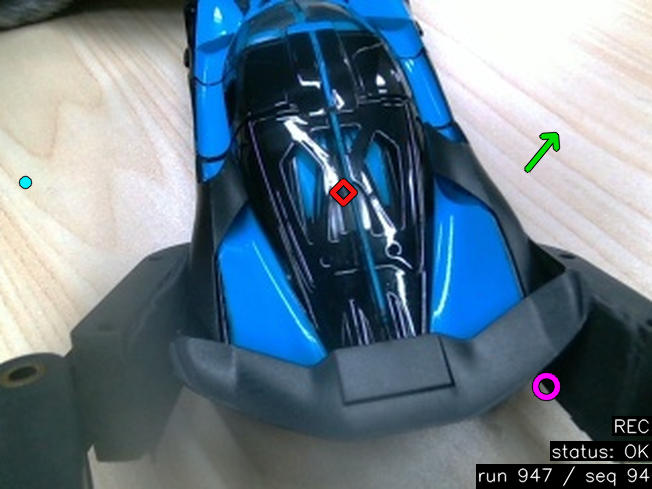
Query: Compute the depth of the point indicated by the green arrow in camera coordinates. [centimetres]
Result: About 13.5 cm.
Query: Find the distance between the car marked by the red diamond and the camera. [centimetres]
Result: The camera is 7.6 cm from the car marked by the red diamond.
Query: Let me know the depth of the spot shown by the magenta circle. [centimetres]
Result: Estimated at 8.5 cm.
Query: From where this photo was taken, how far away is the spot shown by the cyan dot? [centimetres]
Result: The spot shown by the cyan dot sits about 12.6 cm away.
